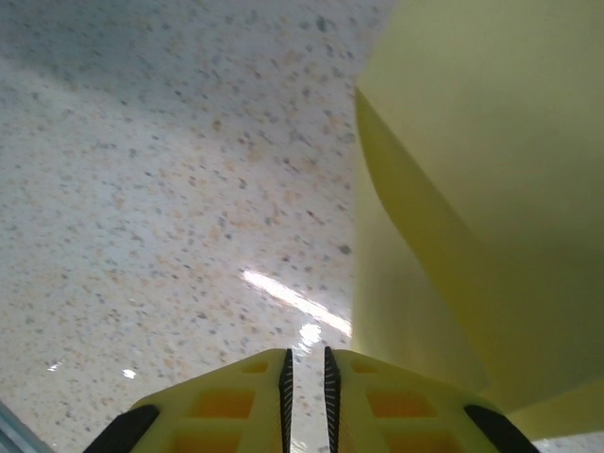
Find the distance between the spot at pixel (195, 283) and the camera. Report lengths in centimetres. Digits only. 15.6
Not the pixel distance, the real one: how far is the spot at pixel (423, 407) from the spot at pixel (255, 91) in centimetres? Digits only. 11.3
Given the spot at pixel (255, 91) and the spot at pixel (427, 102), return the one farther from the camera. spot at pixel (255, 91)
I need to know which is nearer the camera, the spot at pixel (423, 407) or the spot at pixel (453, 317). spot at pixel (423, 407)
